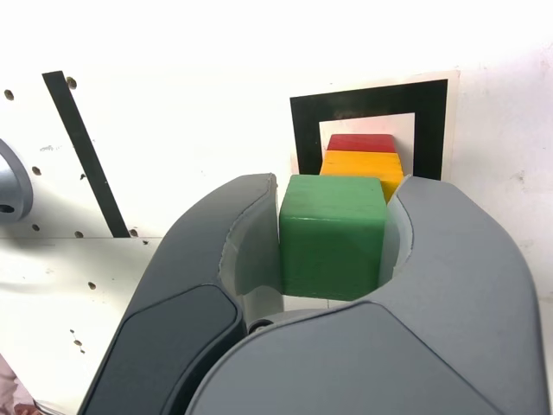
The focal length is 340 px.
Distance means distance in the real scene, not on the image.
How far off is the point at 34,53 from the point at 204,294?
27.9 cm

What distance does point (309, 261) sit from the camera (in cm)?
11.8

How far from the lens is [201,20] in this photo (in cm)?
21.6

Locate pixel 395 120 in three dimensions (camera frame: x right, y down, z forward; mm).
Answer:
(79, -57, 218)

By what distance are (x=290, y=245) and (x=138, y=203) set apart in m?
0.221

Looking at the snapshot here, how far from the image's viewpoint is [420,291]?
64 mm

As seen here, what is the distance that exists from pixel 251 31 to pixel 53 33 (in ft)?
0.489

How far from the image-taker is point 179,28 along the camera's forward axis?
8.71 inches

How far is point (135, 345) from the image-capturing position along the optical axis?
6.5cm

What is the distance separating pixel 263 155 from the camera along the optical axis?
25.0 centimetres

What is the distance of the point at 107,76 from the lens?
0.248m

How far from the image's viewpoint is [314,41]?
20.7cm

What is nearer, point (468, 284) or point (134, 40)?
point (468, 284)

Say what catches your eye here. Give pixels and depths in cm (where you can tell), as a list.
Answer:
- yellow cube (365, 169)
- red cube (361, 143): 20.8 cm

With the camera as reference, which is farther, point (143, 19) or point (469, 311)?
point (143, 19)

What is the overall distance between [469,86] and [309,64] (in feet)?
0.319

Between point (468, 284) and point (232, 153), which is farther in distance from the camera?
point (232, 153)

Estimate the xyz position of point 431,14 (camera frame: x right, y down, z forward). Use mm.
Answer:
(89, -109, 188)
